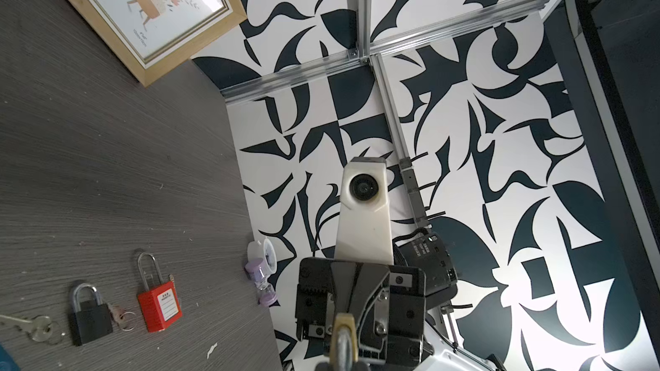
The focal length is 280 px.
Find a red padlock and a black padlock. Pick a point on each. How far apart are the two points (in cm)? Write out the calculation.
Red padlock: pixel (158, 302), depth ≈ 33.1 cm
Black padlock: pixel (91, 325), depth ≈ 25.8 cm
Offset across the image ≈ 1.5 cm
Depth offset = 33.1 - 25.8 = 7.3 cm
Straight-line distance = √(offset across the image² + depth offset²) = √(1.5² + 7.3²) = 7.5 cm
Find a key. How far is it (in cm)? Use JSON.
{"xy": [38, 327], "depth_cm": 22.6}
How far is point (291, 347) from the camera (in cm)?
78.1
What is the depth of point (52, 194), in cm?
26.2
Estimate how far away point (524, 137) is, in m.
0.77
